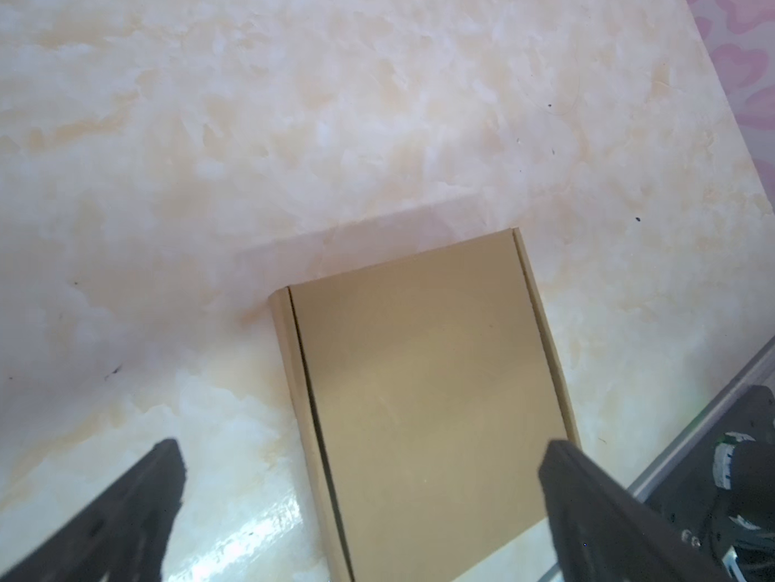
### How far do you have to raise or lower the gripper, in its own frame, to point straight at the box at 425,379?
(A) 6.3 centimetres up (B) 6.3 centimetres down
B

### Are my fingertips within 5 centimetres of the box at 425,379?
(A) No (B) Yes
A

